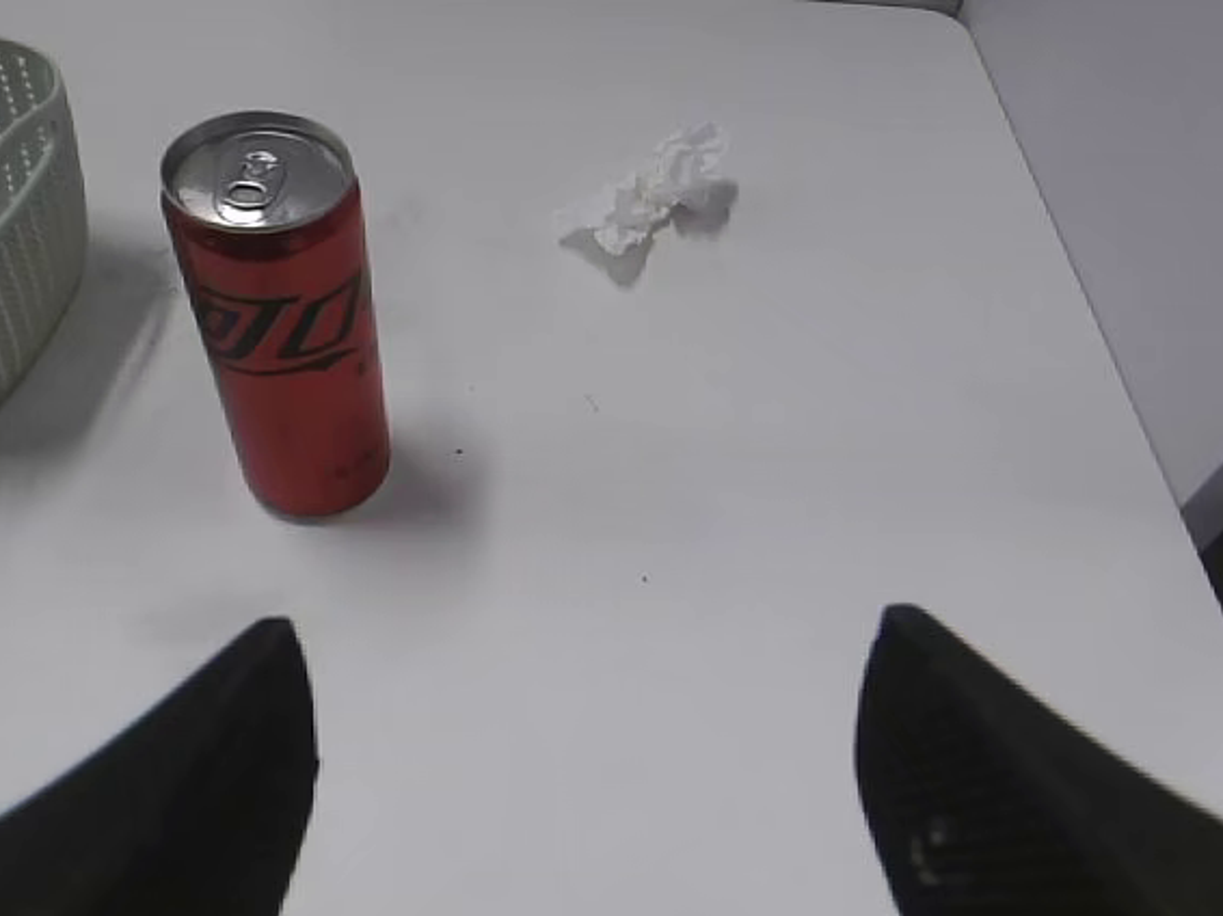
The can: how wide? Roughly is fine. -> about 53 mm
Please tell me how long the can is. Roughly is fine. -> about 140 mm
